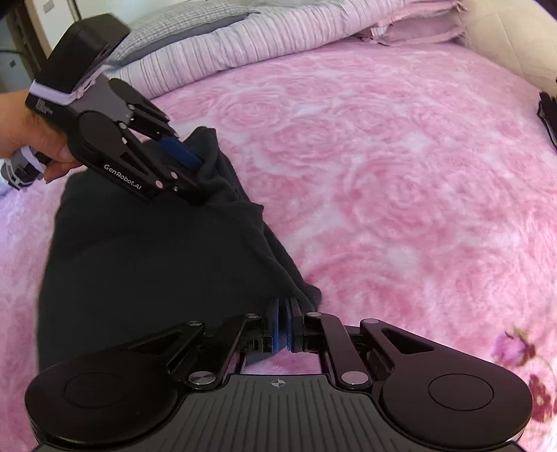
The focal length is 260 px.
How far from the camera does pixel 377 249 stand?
8.96 inches

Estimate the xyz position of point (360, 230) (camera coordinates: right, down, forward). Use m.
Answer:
(0.085, -0.010, 0.243)

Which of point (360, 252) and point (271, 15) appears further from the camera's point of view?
point (271, 15)

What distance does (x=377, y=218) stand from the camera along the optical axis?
246 millimetres

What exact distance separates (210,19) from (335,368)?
64.2 centimetres

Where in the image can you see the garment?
(139, 261)

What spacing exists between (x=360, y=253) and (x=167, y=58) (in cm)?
55.4

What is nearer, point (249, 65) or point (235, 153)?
point (235, 153)

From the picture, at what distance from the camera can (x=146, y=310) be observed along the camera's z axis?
183 millimetres

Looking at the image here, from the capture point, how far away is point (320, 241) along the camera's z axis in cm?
24.3

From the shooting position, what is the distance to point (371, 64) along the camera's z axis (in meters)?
0.436

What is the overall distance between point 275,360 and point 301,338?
0.298 feet

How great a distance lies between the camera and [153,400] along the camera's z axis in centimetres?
4.8

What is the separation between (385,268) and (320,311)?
0.068m

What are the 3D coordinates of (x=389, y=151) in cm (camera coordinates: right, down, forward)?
(15.0, -11.3, 29.9)

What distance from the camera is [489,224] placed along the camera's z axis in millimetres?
212

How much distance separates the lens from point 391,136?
316 millimetres

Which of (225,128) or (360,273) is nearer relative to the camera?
(360,273)
